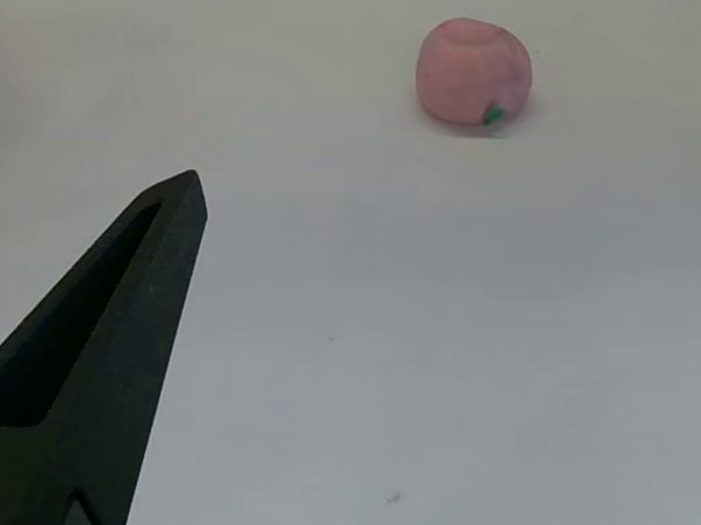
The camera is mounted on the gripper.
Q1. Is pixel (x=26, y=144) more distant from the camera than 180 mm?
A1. yes

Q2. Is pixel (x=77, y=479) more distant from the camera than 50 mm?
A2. yes

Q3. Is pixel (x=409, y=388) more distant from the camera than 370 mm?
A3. no

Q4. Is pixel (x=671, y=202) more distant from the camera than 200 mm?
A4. yes

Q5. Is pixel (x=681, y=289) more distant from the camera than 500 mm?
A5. no

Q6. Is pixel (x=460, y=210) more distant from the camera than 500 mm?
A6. no

